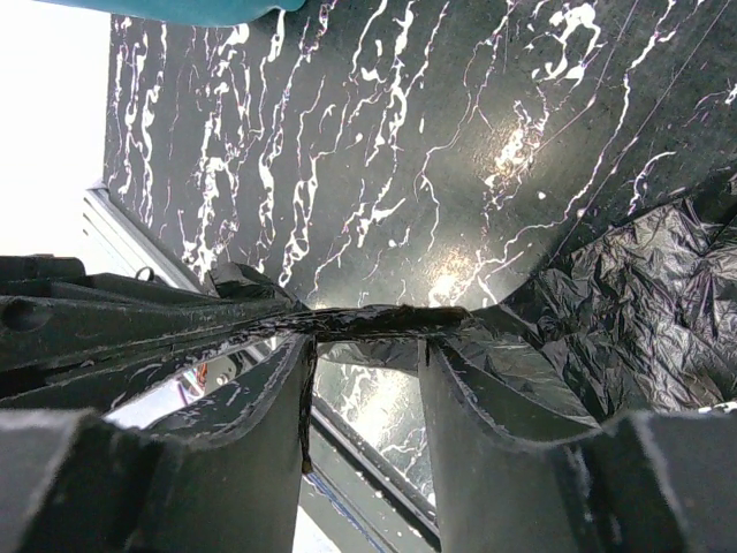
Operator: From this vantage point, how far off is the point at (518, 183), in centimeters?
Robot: 30.2cm
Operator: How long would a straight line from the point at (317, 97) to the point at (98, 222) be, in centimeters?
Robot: 49.5cm
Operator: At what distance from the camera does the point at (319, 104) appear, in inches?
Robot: 15.2in
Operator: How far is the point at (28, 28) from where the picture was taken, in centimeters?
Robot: 53.4cm
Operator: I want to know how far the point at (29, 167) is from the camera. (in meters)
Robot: 0.626m
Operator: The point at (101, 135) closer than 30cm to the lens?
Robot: no
